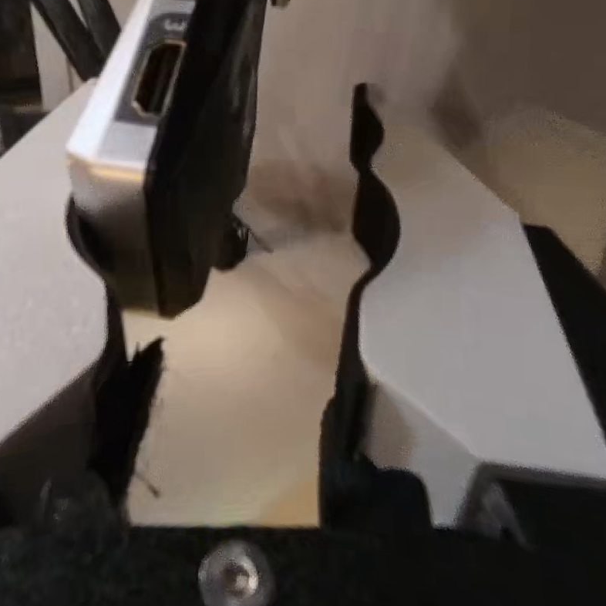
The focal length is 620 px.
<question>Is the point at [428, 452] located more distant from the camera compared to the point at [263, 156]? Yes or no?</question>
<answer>No</answer>
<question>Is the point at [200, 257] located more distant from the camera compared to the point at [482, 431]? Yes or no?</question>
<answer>Yes</answer>
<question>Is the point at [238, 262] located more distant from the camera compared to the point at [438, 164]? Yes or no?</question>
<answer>Yes</answer>
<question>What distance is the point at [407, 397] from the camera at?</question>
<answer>About 7.4cm</answer>
